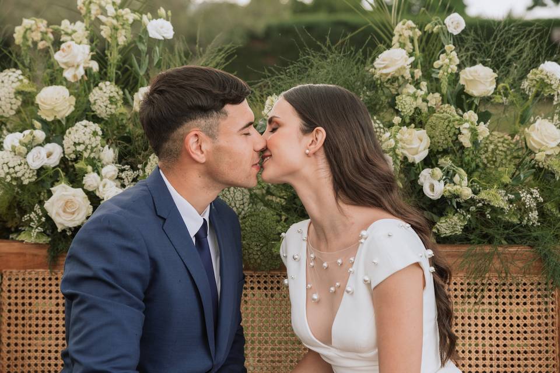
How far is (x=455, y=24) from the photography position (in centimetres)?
287

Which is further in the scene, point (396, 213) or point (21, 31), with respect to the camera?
point (21, 31)

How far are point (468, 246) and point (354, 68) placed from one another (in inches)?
39.4

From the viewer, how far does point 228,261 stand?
2512mm

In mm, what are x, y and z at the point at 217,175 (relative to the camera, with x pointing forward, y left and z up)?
(2428, 250, 43)

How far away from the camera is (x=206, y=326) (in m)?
2.30

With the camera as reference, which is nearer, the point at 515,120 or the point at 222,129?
the point at 222,129

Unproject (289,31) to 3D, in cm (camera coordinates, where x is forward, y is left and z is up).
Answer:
(1264, -20, 321)

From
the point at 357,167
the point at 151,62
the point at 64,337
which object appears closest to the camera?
the point at 357,167

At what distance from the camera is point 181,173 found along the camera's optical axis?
8.02ft

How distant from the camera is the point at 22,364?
2846mm

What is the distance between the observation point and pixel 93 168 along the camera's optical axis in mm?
2875

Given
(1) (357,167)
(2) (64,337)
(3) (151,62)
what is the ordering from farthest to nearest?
(3) (151,62) → (2) (64,337) → (1) (357,167)

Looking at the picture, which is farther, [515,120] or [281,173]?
[515,120]

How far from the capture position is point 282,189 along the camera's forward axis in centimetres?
284

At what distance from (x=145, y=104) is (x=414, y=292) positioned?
1.31m

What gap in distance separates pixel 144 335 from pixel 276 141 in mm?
884

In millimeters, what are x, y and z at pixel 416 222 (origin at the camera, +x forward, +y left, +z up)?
(2395, -535, -143)

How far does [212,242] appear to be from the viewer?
8.48 feet

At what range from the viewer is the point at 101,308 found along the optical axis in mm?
2008

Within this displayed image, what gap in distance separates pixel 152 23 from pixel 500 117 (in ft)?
5.83

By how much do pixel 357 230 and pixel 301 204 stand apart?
0.54 meters

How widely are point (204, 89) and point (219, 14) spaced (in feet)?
40.4
